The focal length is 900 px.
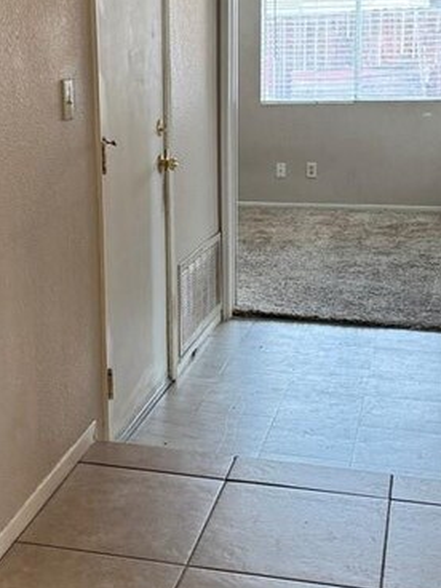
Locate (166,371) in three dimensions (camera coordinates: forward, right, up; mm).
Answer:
(3760, -224, -314)

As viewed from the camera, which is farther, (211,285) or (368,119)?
(368,119)

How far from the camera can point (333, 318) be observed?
4572 millimetres

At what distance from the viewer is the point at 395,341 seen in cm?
430

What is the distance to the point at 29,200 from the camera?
2278 millimetres

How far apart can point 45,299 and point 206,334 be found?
6.60 feet

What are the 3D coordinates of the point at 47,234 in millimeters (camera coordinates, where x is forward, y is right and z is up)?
(2404, -468, 163)

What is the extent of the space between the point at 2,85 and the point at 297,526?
1.31 m

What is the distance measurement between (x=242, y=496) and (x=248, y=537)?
20cm

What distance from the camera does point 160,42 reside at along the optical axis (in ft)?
11.1

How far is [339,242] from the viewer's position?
20.3ft

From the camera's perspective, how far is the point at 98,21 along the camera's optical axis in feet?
8.71

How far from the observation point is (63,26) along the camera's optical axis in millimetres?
2427

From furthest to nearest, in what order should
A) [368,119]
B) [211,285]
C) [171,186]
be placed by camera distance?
[368,119] → [211,285] → [171,186]

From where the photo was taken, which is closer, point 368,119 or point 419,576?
point 419,576

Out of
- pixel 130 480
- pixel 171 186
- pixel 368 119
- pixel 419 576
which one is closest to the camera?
pixel 419 576

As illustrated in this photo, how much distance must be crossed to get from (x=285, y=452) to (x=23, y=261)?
1307 mm

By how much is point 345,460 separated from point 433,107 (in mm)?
4567

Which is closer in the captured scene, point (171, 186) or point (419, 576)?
point (419, 576)

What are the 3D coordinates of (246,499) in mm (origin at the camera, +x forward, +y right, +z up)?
(2465, 67, -540)

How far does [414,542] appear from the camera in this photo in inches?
89.5

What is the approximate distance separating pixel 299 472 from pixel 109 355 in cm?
73

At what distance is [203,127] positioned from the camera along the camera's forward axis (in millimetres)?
4208
